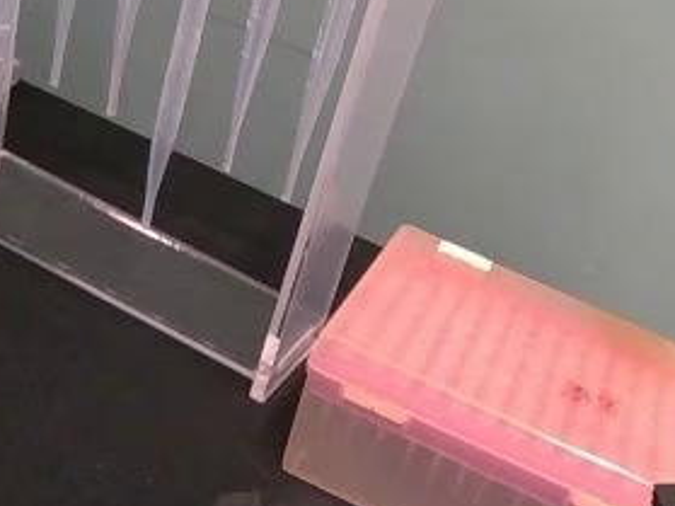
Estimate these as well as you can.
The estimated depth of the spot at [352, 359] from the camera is 272 millimetres.
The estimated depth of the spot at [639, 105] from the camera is 638 millimetres.
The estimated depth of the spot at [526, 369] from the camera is 285 millimetres.
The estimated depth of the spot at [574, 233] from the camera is 696 millimetres.
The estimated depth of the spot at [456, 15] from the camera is 663 millimetres.
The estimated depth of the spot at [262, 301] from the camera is 361 millimetres.
